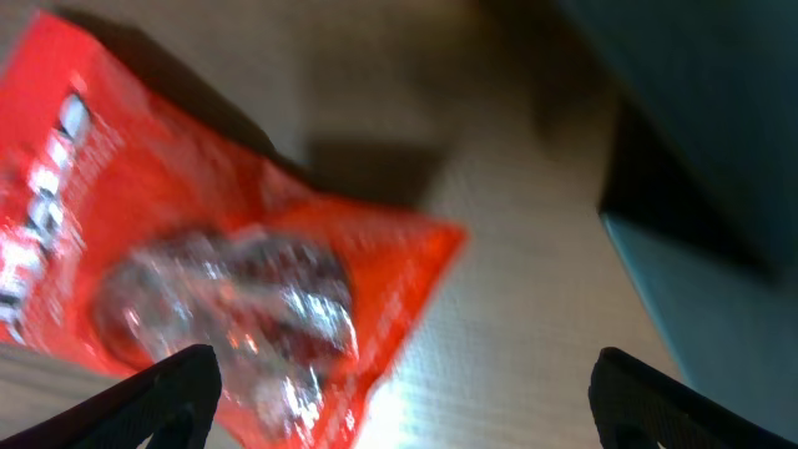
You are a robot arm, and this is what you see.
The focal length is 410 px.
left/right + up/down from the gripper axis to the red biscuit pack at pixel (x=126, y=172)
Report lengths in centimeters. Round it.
9cm left and 3cm up
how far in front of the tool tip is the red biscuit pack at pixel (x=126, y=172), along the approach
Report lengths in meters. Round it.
Roughly 0.05m
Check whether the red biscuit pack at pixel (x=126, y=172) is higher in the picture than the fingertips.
Yes
